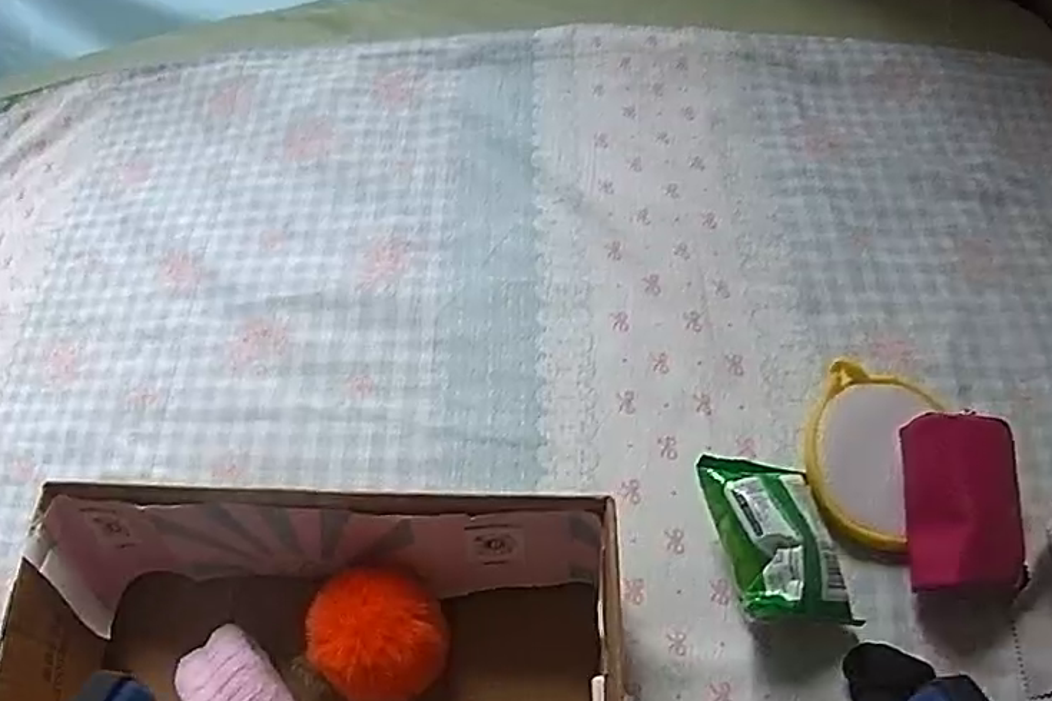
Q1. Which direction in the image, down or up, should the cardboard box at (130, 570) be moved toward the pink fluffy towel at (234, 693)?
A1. down

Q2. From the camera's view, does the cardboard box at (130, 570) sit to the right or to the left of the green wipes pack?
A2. left

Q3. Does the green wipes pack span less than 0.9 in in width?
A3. no

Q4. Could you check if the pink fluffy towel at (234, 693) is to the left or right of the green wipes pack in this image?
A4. left

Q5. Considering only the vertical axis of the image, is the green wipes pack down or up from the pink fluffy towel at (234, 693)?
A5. up

